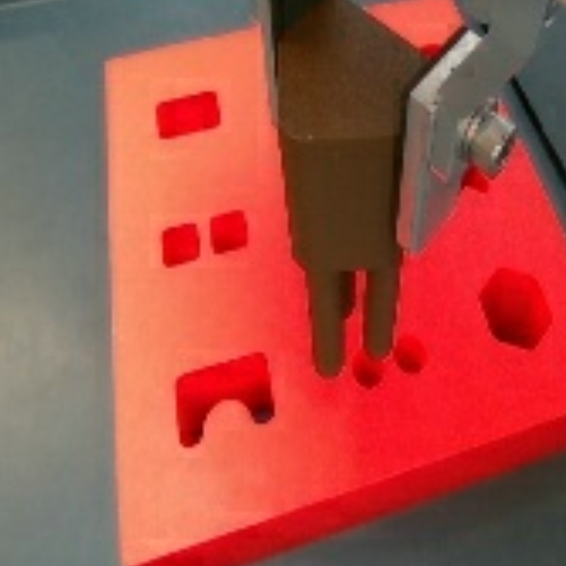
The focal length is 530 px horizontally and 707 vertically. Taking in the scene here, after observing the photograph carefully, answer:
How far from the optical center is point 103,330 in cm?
30.9

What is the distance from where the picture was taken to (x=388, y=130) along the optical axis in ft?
0.386

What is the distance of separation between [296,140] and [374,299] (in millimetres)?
67

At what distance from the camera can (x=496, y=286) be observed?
262mm

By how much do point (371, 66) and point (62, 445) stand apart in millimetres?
229

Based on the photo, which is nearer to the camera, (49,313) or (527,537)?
(527,537)

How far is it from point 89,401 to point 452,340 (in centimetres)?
19.0

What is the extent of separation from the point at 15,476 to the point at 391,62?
246 millimetres

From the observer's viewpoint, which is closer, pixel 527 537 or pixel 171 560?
pixel 171 560

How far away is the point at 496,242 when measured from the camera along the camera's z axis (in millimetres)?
261

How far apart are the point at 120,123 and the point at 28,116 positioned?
115 millimetres

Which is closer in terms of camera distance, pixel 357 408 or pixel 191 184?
pixel 357 408

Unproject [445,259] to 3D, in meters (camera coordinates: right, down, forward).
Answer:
(0.082, -0.009, 0.258)

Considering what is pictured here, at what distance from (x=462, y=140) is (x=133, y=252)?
0.197m

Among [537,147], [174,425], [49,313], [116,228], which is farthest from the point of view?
[537,147]

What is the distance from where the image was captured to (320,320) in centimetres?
17.6

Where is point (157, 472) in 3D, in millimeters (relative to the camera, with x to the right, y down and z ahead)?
(-51, 58, 222)

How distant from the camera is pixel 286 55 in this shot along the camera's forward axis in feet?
0.435

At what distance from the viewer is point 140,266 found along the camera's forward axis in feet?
0.870

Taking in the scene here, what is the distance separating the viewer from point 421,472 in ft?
0.734

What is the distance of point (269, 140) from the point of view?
11.67 inches

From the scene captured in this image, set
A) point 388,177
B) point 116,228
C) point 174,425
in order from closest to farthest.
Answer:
point 388,177
point 174,425
point 116,228

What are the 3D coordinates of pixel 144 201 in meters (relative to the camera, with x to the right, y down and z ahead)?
(-0.072, -0.032, 0.283)
